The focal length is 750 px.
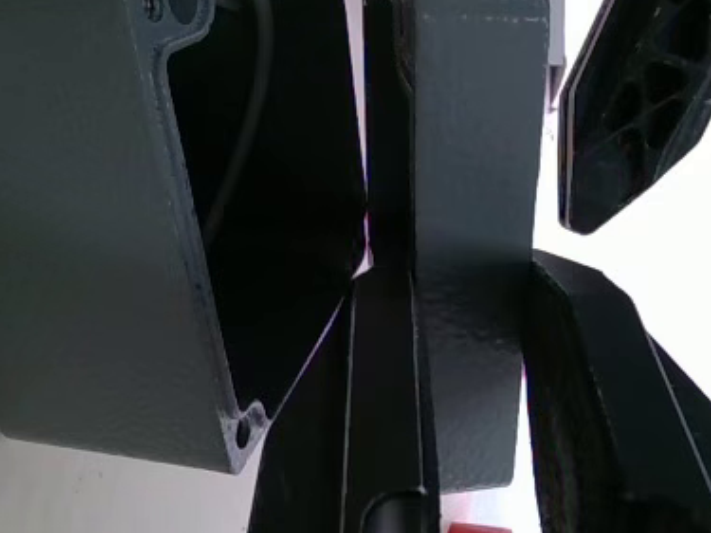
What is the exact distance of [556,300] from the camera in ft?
0.266

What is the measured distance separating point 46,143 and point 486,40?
54mm

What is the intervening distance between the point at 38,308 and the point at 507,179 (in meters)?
0.065

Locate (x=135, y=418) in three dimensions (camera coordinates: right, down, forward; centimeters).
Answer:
(-3.2, 2.2, 10.7)

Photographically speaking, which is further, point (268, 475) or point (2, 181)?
point (2, 181)

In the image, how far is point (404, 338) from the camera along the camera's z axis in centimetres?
7.5

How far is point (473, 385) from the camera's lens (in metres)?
0.099

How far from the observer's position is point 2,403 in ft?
0.369

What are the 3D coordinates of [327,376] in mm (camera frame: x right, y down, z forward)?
(-3, 11, 72)

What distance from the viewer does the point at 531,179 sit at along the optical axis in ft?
0.287

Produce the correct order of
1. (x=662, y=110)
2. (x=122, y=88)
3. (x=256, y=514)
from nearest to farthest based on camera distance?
(x=256, y=514) < (x=122, y=88) < (x=662, y=110)

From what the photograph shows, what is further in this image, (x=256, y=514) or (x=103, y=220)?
(x=103, y=220)

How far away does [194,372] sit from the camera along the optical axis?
101 millimetres

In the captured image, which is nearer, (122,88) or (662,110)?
(122,88)

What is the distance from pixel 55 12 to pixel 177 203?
1.02 inches

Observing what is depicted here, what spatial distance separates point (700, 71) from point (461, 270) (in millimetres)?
82

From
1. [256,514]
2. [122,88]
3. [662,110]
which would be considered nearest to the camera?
[256,514]

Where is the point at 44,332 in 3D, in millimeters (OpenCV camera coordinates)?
(-44, 9, 104)

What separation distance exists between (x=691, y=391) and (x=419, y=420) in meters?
0.024

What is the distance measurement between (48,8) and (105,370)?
0.049 meters

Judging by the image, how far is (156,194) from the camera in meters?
0.090

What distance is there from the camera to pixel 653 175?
150 millimetres

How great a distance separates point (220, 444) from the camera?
10.5cm
